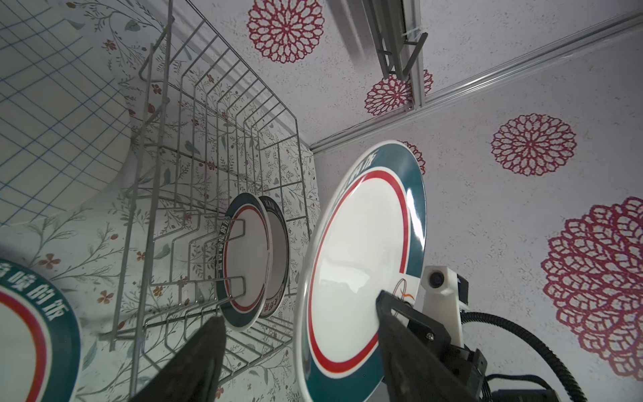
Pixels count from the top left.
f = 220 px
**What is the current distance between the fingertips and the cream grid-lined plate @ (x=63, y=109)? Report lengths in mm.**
352 millimetres

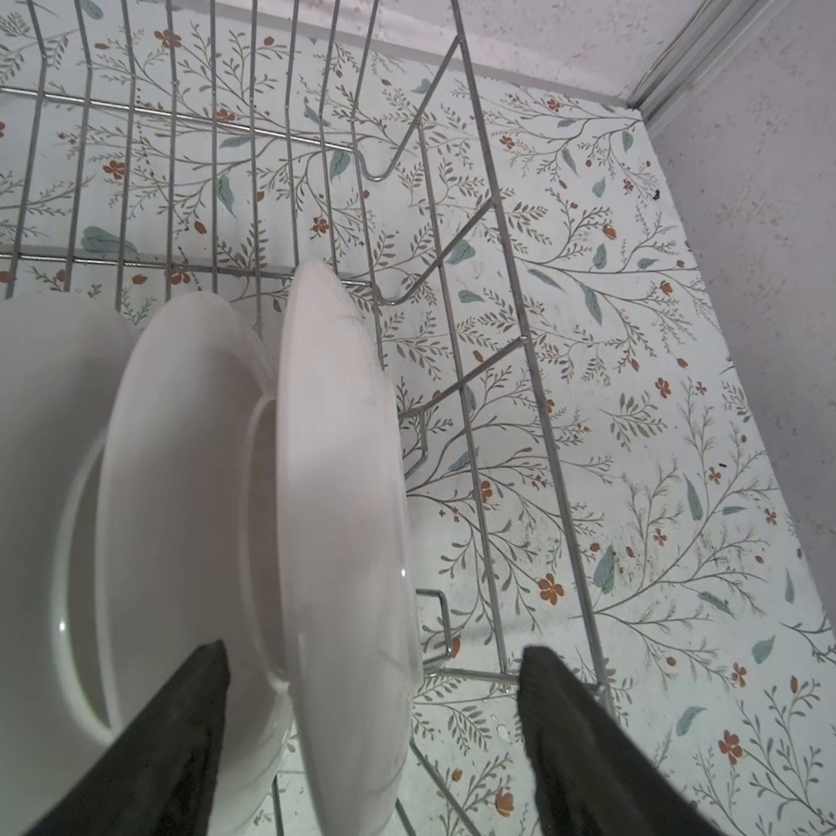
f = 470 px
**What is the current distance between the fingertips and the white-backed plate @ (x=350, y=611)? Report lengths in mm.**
14 millimetres

